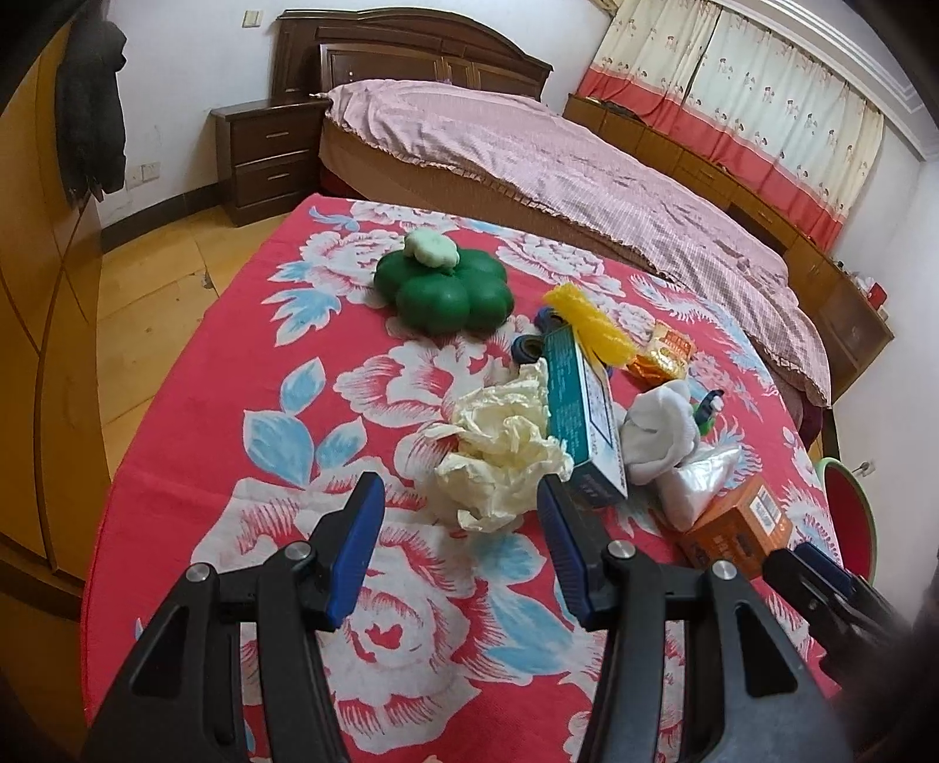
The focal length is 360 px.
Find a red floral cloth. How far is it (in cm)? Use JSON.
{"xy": [235, 411], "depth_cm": 15.7}
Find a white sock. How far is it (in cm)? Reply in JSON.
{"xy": [658, 435], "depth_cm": 16.2}
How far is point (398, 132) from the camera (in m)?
0.946
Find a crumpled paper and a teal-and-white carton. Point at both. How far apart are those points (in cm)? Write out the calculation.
Crumpled paper: pixel (499, 446), depth: about 14.2 cm
Teal-and-white carton: pixel (581, 411), depth: about 15.4 cm
Offset across the image: about 4.0 cm
Depth offset = 15.4 - 14.2 = 1.2 cm
Straight-line distance = sqrt(offset across the image^2 + depth offset^2) = sqrt(4.0^2 + 1.2^2) = 4.2 cm
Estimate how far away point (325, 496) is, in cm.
14.5
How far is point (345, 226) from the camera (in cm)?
29.0
